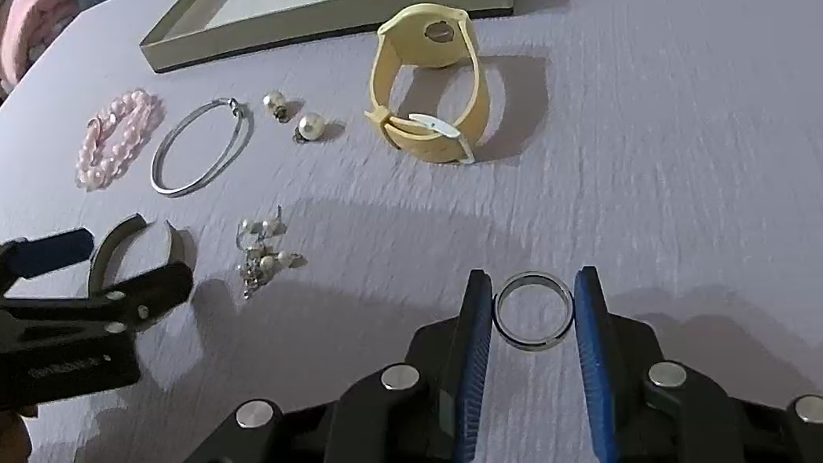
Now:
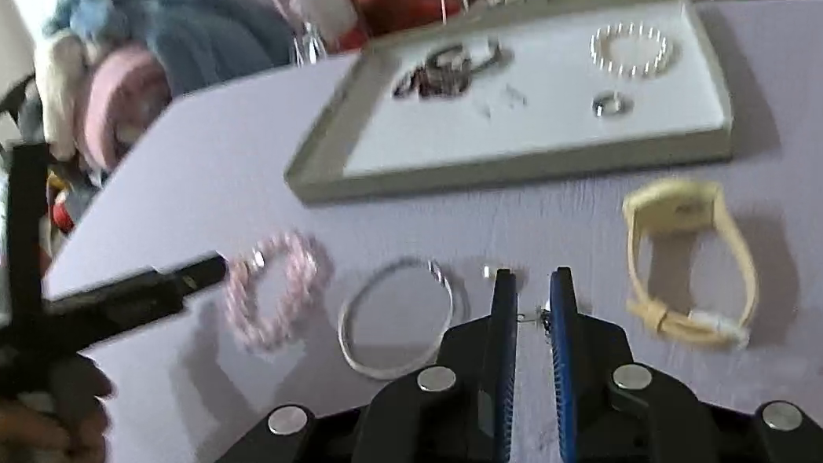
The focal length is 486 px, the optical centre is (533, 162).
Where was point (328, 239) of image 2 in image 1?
[166, 95]
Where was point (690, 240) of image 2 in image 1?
[452, 70]
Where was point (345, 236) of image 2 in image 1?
[179, 90]
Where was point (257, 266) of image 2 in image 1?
[109, 123]
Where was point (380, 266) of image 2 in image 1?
[196, 108]
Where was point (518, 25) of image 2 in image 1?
out of view
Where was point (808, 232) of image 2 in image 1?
[572, 69]
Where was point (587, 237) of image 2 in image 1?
[361, 71]
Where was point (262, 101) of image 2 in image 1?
[148, 1]
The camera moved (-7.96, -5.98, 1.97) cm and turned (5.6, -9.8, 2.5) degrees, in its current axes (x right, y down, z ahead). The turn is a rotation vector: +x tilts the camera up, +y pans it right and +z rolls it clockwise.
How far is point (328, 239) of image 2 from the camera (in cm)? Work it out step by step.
Match in image 1: (166, 95)
Lens distortion: too large to triangulate
Estimated depth ≈ 29.7 cm
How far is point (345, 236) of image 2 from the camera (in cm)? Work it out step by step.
Match in image 1: (179, 90)
Lens distortion: too large to triangulate
Estimated depth ≈ 29.5 cm
